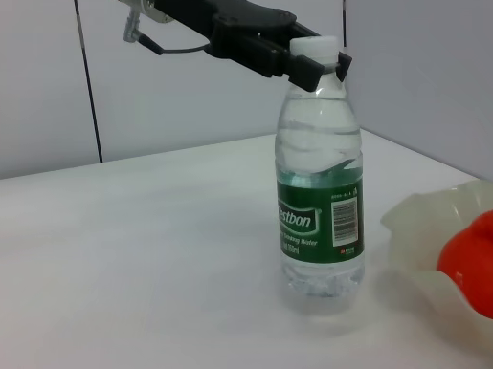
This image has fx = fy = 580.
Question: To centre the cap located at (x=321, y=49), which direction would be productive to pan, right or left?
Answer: Right.

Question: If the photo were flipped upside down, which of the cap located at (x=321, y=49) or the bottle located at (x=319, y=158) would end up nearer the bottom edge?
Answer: The cap.

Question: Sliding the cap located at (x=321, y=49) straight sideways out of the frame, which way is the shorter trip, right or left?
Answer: Right.

